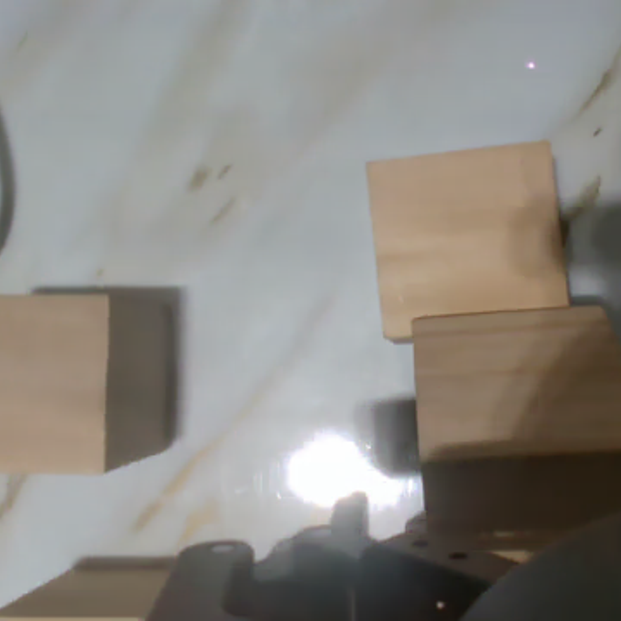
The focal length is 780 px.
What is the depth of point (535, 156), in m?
0.250
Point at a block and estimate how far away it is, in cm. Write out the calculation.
Position in the image: (464, 204)
Edges: (377, 251), (559, 230)
Size in the image = sqrt((559 - 377)^2 + (251 - 230)^2) = 183 px
True size ≈ 5.8 cm
Distance from the camera = focal length * true size / size in the image = 780 * 5.8 / 183 = 24.7 cm
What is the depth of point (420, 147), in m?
0.311
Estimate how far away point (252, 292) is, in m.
0.311
